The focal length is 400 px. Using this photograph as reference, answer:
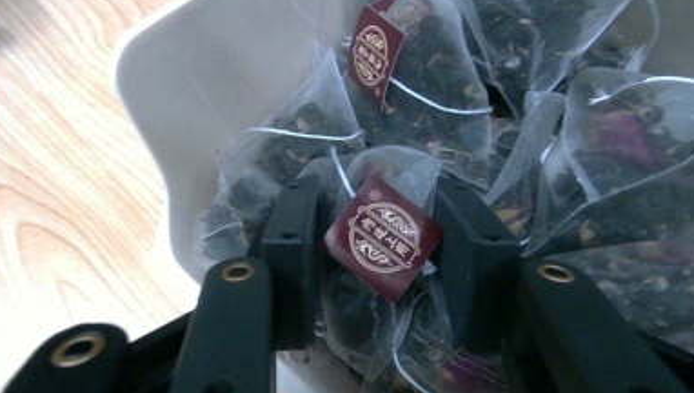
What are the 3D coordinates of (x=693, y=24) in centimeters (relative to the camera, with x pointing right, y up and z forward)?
(8.5, 4.2, 9.9)

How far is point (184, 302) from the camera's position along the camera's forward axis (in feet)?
0.527

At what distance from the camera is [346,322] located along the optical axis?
83mm

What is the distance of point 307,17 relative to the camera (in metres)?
0.114

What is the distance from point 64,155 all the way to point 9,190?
0.028 m

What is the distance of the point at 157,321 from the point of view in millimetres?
156

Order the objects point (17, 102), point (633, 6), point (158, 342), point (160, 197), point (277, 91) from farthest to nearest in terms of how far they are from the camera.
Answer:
point (17, 102)
point (160, 197)
point (277, 91)
point (633, 6)
point (158, 342)

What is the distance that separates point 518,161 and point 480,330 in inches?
1.41

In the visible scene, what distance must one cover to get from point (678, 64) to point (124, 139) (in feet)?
0.734

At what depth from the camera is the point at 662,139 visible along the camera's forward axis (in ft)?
0.241

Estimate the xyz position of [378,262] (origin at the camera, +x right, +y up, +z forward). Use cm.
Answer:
(0.6, -1.3, 8.1)

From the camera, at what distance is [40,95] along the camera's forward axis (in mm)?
217

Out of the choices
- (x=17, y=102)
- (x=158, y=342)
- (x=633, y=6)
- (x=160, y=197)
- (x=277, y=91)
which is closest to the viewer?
(x=158, y=342)

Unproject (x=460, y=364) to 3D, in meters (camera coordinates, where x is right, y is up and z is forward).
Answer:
(0.022, -0.032, 0.076)

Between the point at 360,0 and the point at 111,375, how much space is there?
4.39 inches

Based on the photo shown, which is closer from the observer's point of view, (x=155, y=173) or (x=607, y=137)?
(x=607, y=137)

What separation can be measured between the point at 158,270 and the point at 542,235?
150mm

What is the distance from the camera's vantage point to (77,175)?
19.1 cm

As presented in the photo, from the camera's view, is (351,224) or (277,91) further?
(277,91)

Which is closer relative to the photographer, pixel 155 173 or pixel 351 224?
pixel 351 224

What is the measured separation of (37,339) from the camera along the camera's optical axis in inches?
5.93

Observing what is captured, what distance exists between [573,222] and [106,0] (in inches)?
12.37

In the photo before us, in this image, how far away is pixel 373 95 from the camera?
0.091 meters
